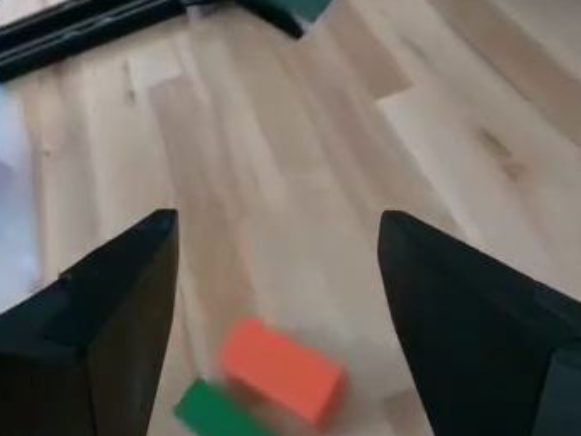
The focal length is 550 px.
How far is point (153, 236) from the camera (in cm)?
9.0
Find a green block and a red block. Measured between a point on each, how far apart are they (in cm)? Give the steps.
Green block: at (206, 409), depth ≈ 28.7 cm
Red block: at (265, 363), depth ≈ 28.0 cm
Difference across the image ≈ 4.1 cm
Depth difference = 28.7 - 28.0 = 0.7 cm
Straight-line distance = √(difference across the image² + depth difference²) = √(4.1² + 0.7²) = 4.2 cm
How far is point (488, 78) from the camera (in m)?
0.399
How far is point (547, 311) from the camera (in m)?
0.068
